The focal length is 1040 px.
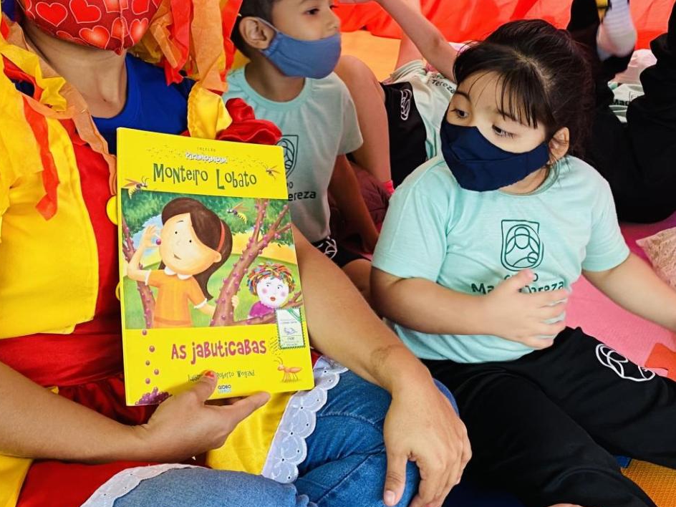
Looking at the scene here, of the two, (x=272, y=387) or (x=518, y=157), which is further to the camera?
(x=518, y=157)

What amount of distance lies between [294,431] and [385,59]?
99.6 inches

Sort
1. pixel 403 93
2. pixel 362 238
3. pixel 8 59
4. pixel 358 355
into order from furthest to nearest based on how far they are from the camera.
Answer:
pixel 403 93, pixel 362 238, pixel 358 355, pixel 8 59

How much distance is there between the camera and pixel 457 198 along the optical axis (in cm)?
156

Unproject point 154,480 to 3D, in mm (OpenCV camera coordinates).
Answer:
(-193, 239, 1116)

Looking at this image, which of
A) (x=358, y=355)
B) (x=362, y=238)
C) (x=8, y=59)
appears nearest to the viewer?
(x=8, y=59)

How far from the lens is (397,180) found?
2.46 m

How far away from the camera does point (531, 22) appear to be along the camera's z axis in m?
1.60

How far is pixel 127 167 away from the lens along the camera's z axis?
1.19m

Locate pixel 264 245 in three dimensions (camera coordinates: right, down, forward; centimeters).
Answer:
(-9, -1, 131)

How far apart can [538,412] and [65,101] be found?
0.79 m

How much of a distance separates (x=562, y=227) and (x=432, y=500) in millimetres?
516

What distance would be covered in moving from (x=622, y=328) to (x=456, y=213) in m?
0.67

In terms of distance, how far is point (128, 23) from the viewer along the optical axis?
3.91 ft

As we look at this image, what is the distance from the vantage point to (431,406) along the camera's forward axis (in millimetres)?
1269

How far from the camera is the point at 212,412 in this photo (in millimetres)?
1198

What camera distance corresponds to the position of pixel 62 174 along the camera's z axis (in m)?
1.16

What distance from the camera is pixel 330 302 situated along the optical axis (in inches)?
53.1

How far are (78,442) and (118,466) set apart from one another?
5cm

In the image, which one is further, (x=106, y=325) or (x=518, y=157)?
(x=518, y=157)

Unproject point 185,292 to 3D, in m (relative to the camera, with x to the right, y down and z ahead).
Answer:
(-0.18, 0.05, 1.23)

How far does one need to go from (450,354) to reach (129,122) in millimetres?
617

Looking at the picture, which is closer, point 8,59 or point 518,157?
point 8,59
